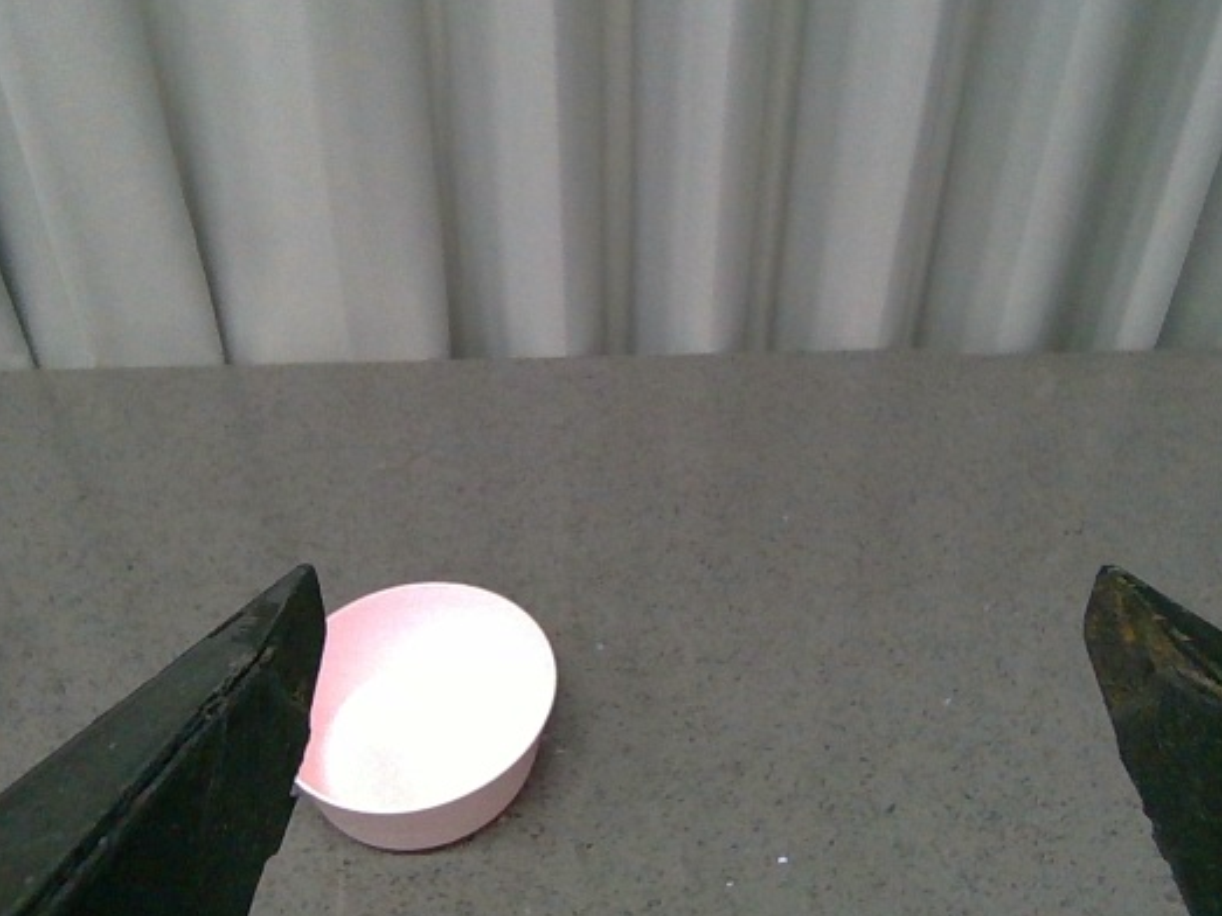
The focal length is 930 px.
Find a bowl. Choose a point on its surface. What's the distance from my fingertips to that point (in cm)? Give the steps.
Where the fingertips would meet: pixel (684, 589), depth ≈ 10.0 cm
Bowl: pixel (435, 685), depth ≈ 45.0 cm
Ahead = object depth - fingertip depth = 45.0 - 10.0 = 35.0 cm
Right of the fingertips ≈ -9.3 cm
Down from the fingertips ≈ 12.5 cm
Straight-line distance = sqrt(ahead^2 + right^2 + down^2) = sqrt(35.0^2 + (-9.3)^2 + 12.5^2) = 38.3 cm
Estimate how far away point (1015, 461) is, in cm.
61.4
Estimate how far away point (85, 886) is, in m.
0.06
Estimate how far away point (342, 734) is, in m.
0.43
